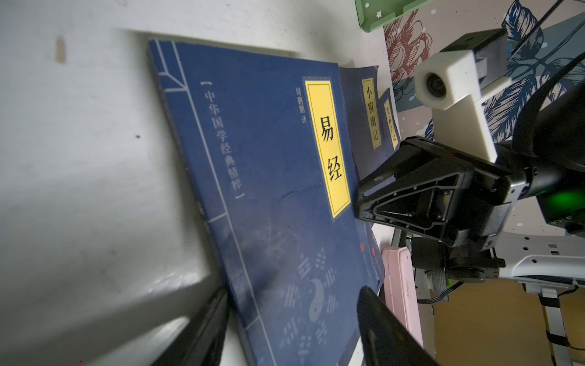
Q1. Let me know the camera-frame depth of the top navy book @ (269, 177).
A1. 4.3 inches

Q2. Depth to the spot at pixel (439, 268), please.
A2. 15.9 inches

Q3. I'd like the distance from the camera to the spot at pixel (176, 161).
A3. 3.4 inches

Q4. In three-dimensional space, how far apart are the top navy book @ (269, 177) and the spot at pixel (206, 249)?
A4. 1.7 inches

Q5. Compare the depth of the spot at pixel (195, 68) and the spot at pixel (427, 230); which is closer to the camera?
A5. the spot at pixel (195, 68)

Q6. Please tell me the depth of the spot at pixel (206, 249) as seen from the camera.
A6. 3.7 inches

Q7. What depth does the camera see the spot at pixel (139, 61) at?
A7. 3.1 inches

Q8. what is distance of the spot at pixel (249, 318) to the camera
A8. 3.8 inches

